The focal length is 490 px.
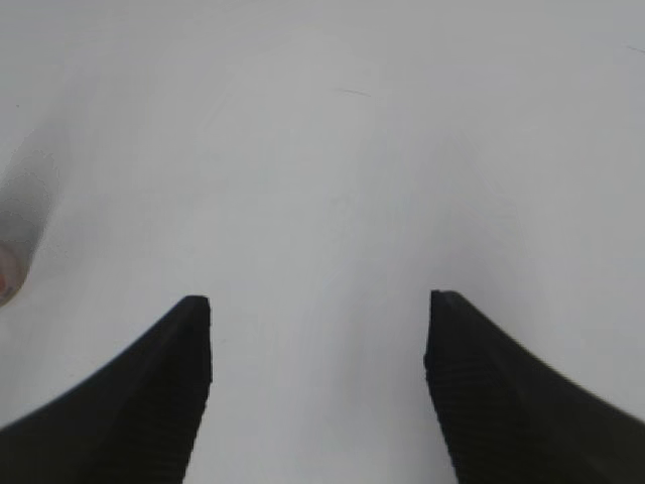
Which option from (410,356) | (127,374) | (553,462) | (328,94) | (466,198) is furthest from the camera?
(328,94)

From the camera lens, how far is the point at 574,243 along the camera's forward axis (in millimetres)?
365

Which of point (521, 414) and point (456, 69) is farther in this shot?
point (456, 69)

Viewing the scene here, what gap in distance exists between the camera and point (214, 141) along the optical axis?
430 millimetres

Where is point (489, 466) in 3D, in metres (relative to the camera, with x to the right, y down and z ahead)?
(0.028, 0.041, 0.085)

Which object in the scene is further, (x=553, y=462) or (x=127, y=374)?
(x=127, y=374)

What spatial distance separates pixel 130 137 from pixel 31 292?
150 mm

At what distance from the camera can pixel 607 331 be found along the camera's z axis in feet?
1.102

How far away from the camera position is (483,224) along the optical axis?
14.86 inches

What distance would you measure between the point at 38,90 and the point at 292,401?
374mm

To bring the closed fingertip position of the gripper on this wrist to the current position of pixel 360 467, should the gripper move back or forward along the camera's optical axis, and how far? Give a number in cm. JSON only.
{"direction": "forward", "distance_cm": 19.0}

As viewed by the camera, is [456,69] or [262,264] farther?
[456,69]

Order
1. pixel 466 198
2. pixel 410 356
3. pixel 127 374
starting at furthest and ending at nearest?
pixel 466 198 → pixel 410 356 → pixel 127 374

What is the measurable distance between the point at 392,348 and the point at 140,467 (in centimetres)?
27.9

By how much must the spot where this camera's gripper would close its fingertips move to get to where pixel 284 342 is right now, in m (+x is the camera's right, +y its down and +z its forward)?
(-0.027, 0.058, 0.228)

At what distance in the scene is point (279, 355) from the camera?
1.135 feet

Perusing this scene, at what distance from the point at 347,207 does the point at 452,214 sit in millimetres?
81

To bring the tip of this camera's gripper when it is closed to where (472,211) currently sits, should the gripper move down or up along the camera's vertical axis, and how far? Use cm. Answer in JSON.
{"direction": "up", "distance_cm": 3.5}

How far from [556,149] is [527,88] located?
0.066 metres

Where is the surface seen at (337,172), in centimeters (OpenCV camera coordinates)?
(1.0, -4.2, 40.7)

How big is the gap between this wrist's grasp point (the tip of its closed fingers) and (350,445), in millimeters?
229

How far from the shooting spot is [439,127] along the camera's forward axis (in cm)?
41.9

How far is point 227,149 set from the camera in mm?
425

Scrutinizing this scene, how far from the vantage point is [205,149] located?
42.7 centimetres

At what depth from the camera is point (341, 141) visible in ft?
1.379

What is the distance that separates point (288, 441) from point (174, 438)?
0.247 m

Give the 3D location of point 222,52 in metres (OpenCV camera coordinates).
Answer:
(-0.098, -0.163, 0.475)
